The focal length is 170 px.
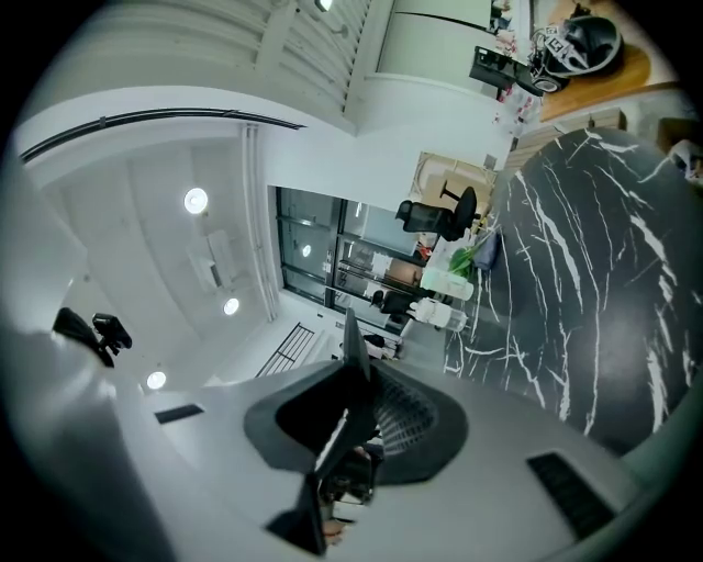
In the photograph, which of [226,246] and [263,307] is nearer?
[226,246]

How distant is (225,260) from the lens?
372.0cm

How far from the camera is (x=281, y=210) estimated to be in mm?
4201

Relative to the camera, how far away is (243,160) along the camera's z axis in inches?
110.85

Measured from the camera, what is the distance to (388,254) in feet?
12.366

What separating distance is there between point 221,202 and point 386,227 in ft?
13.218

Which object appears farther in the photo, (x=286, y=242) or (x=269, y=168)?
(x=286, y=242)

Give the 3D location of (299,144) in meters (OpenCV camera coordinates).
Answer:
(-1.161, -2.782, 2.758)

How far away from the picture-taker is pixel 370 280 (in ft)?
13.921

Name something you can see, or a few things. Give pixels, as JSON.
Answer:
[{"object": "table", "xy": [593, 274]}]

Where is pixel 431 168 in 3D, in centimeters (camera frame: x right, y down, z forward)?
(122.8, -181.9, 228.3)

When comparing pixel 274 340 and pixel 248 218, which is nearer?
pixel 248 218

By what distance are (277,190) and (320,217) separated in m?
1.478

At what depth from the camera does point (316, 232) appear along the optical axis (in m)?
4.197

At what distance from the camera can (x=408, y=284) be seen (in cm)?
387.3

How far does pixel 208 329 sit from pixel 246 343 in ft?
4.255

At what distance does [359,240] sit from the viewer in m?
3.870

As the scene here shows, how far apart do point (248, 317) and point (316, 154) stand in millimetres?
5350
